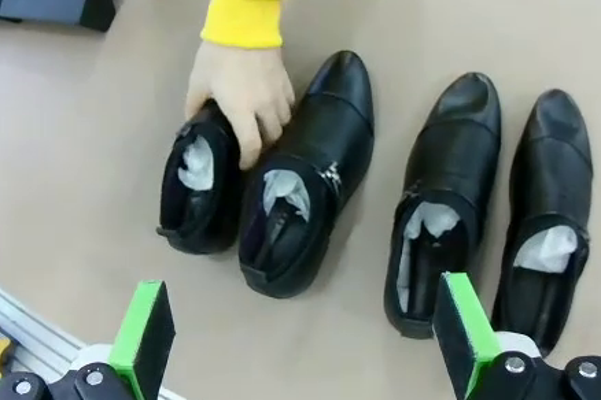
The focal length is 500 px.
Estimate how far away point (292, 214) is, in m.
0.46
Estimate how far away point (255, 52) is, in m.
0.48
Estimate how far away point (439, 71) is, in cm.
53.8
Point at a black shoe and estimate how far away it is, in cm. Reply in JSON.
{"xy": [319, 160], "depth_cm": 45.8}
